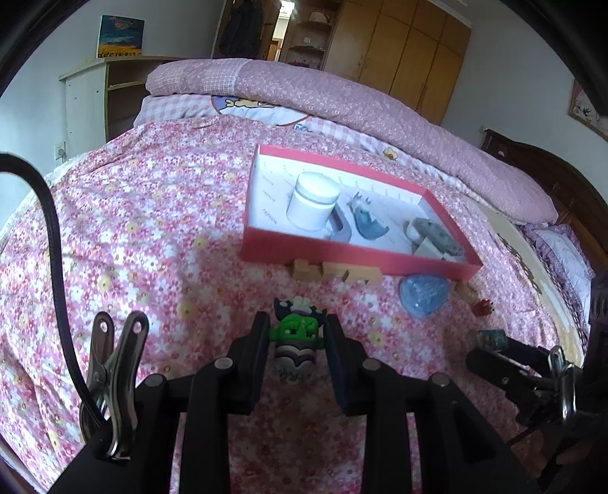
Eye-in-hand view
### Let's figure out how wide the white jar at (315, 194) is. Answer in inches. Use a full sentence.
The breadth of the white jar at (315, 194) is about 1.5 in.

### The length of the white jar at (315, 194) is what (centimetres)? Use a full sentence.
The physical length of the white jar at (315, 194) comes to roughly 5.4 cm.

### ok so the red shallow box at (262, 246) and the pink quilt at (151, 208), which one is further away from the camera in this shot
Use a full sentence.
Looking at the red shallow box at (262, 246) and the pink quilt at (151, 208), the one further back is the pink quilt.

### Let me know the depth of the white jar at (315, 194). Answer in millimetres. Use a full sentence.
The white jar at (315, 194) lies at roughly 188 mm from the camera.

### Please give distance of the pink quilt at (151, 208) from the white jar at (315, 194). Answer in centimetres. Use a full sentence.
The actual distance between the pink quilt at (151, 208) and the white jar at (315, 194) is close to 15.5 cm.

